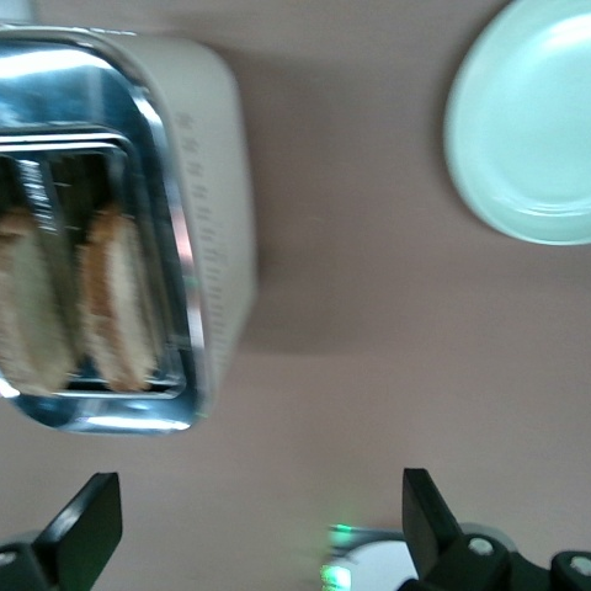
Estimate the sideways and vertical offset of the bread slice at column 120, row 326 from the gripper's line of sight.
A) right 8.0cm and up 4.2cm B) right 8.0cm and down 4.2cm C) left 8.0cm and up 4.2cm D) left 8.0cm and down 4.2cm
C) left 8.0cm and up 4.2cm
The mint-green plate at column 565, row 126, relative to the gripper: left side or right side?
A) left B) right
B) right
How far is the bread slice at column 120, row 326 in front of your fingers, counting only the gripper's forward direction?
A) 12.3cm B) 8.5cm
B) 8.5cm
